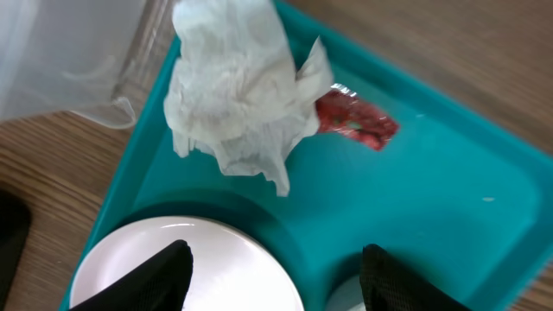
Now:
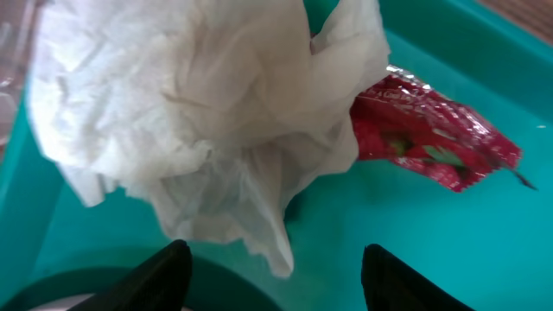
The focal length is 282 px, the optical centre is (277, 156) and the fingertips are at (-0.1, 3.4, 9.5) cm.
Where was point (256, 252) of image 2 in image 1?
[269, 179]
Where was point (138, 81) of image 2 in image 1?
[215, 92]
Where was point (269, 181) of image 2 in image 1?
[276, 142]
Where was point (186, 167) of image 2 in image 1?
[235, 134]
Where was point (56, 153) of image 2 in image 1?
[176, 126]
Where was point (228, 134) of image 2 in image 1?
[257, 117]
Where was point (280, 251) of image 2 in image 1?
[282, 181]
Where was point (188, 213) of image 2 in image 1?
[234, 161]
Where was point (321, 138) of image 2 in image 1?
[301, 118]
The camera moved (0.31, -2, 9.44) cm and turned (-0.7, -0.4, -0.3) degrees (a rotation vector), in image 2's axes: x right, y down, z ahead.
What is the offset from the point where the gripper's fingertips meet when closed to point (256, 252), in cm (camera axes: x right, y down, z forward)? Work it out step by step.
Same point in image 1: (269, 179)
Lens distortion: small
Corrected for the turn = (269, 179) rotated by (0.7, 0.4, 0.3) degrees = (271, 175)
Disparity in y = 175 - 252 = -77 px
Pixels from centre = 175 - 156 = 19 px
Depth = (focal length × move down - pixels from centre × move ahead) / disparity = (282 × (-2) - 19 × 9.44) / (-77) = (-564 - 179.36) / (-77) = -743.36 / (-77) = 9.7 cm
Right of the camera = (x - centre x) × depth / focal length = (256 - 277) × 9.7 / 282 = -0.7 cm
Down from the camera = (y - centre y) × depth / focal length = (252 - 156) × 9.7 / 282 = 3.3 cm
Offset = (right, down, depth) - fingertips = (-0.7, 3.3, 9.7) - (-0.1, 3.4, 9.5) = (-0.6, -0.1, 0.2) cm
Between the fingers? yes
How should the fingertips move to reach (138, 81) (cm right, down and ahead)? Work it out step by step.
Same point in image 1: (215, 92)
Lens distortion: small
Corrected for the turn = (215, 92) rotated by (0.7, 0.4, 0.3) degrees = (217, 88)
Disparity in x = 217 - 138 = 79 px
Pixels from centre = 217 - 277 = -60 px
Depth = (focal length × move right - pixels from centre × move ahead) / disparity = (282 × 0.31 - (-60) × 9.44) / 79 = (87.42 - (-566.4)) / 79 = 653.82 / 79 = 8.3 cm
Right of the camera = (x - centre x) × depth / focal length = (138 - 277) × 8.3 / 282 = -4.1 cm
Down from the camera = (y - centre y) × depth / focal length = (81 - 156) × 8.3 / 282 = -2.2 cm
Offset = (right, down, depth) - fingertips = (-4.1, -2.2, 8.3) - (-0.1, 3.4, 9.5) = (-4.0, -5.6, -1.2) cm
Between the fingers? no
